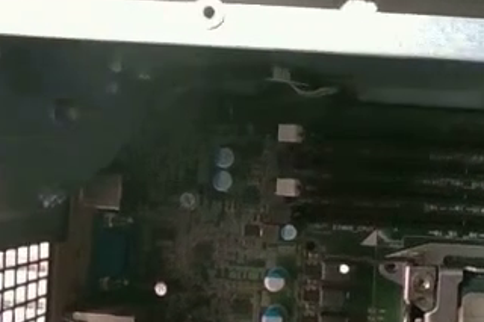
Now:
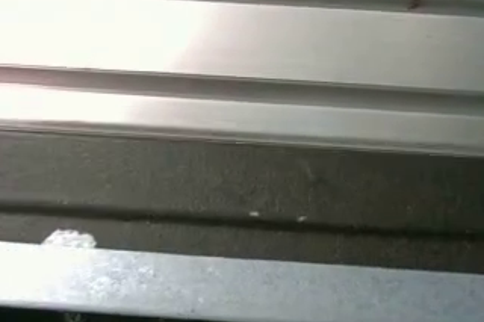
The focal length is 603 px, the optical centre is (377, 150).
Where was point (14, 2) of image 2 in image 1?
out of view
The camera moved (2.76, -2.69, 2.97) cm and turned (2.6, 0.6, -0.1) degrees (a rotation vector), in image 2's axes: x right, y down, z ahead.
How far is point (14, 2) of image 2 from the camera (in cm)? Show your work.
Match in image 1: out of view, so can't triangulate
Estimated depth ≈ 23.6 cm
